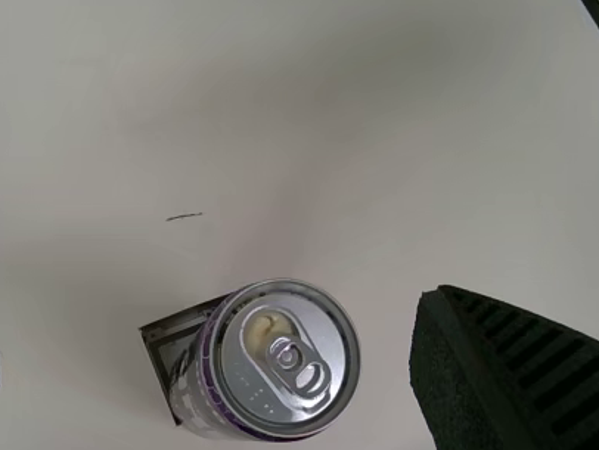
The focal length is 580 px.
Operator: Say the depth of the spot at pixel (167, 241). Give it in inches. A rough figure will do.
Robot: The depth is 14 in.
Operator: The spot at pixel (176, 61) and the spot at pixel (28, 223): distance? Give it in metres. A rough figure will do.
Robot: They're about 0.15 m apart.
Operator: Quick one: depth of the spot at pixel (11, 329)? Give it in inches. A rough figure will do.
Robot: Roughly 12 in.
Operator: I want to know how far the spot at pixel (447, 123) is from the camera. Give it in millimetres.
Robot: Approximately 444 mm.
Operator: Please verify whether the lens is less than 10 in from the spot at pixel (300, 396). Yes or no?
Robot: yes
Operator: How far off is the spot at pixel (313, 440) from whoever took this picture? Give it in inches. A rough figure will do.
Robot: It's about 13 in away.
